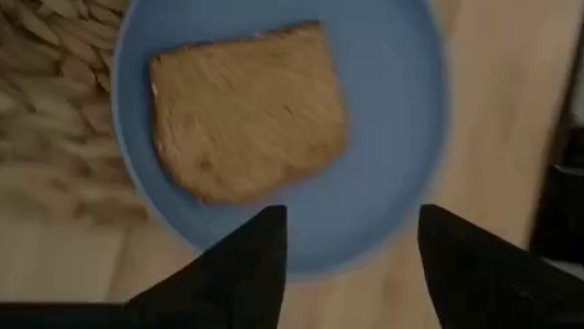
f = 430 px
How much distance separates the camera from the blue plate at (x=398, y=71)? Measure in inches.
The camera is 10.6 inches from the blue plate at (x=398, y=71).

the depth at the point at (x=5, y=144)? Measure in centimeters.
20.4 centimeters, roughly.

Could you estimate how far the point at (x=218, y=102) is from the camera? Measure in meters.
Estimated at 0.219 meters.

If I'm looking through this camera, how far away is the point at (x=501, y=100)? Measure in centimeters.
Roughly 34.2 centimeters from the viewpoint.

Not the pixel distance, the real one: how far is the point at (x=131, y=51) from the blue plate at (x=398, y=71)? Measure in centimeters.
15.9 centimeters

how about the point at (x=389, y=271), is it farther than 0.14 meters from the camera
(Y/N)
Y

